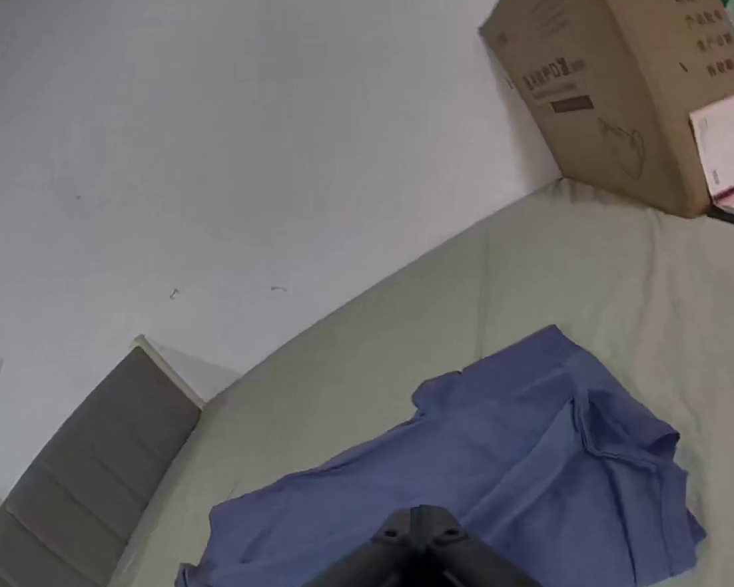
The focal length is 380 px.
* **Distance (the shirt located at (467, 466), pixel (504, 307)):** 29.4 cm
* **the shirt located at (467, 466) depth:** 34.1 cm
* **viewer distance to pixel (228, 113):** 102.9 cm
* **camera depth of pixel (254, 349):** 130.8 cm
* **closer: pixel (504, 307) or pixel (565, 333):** pixel (565, 333)
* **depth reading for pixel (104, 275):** 124.9 cm
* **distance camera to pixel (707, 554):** 13.0 cm
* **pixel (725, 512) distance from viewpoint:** 14.3 cm
